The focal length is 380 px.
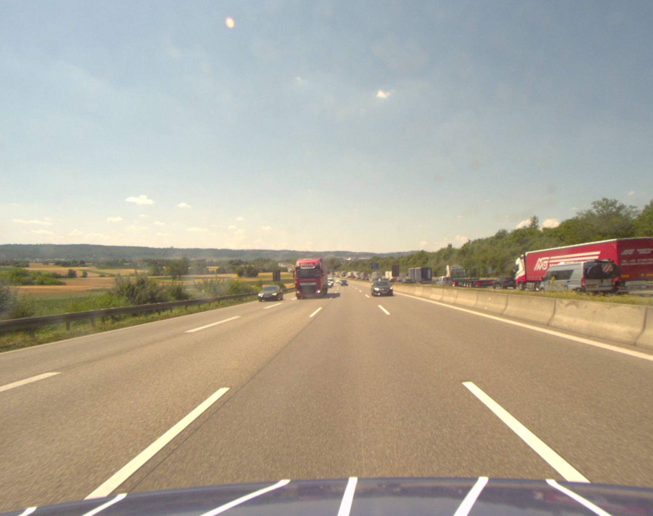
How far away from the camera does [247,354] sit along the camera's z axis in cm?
922

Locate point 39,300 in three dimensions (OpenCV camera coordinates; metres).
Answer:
(-11.78, 1.82, 16.76)

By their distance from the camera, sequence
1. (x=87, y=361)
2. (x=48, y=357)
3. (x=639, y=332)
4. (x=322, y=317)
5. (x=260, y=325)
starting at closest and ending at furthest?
(x=639, y=332)
(x=87, y=361)
(x=48, y=357)
(x=260, y=325)
(x=322, y=317)

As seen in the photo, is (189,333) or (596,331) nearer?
(596,331)

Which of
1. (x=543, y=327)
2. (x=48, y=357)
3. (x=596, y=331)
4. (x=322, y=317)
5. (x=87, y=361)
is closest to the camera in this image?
(x=596, y=331)

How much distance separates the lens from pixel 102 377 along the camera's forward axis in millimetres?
7592

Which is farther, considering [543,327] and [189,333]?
[189,333]

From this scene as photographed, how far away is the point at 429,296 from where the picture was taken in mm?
28571

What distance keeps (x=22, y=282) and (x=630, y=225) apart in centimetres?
6682

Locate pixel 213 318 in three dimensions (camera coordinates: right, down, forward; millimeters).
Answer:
(-5750, 3168, 20171)

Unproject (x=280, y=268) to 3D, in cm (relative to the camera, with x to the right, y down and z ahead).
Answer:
(-746, 198, 6463)

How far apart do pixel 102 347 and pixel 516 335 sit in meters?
11.8

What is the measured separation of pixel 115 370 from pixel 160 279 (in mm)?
22338

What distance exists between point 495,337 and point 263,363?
244 inches

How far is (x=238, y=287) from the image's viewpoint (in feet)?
149

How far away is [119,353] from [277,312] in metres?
12.4

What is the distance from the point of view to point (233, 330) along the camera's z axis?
14313 mm

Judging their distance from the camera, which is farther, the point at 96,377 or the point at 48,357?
the point at 48,357

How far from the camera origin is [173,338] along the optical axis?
12.7 m

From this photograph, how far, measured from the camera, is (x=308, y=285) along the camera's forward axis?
3689 cm

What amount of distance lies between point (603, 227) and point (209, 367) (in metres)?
67.1

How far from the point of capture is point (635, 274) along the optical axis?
20414 millimetres

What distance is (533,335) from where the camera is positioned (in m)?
9.97
